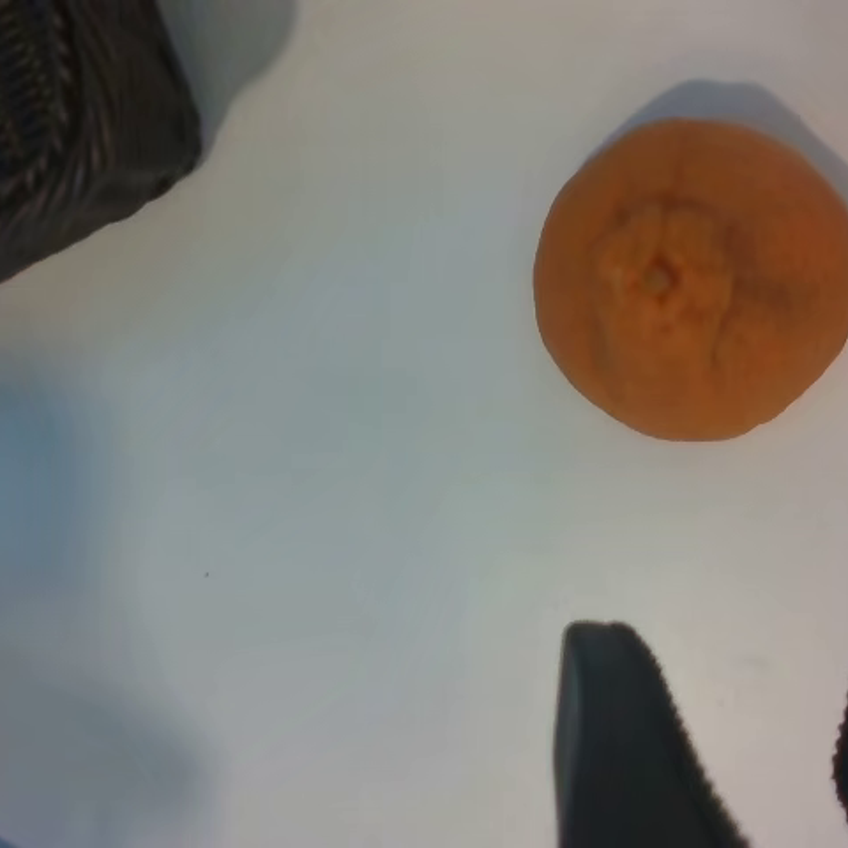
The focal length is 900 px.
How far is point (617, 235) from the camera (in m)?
0.257
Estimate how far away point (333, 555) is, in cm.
37.4
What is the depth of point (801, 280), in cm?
26.5
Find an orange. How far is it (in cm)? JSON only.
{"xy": [698, 272], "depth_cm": 24.7}
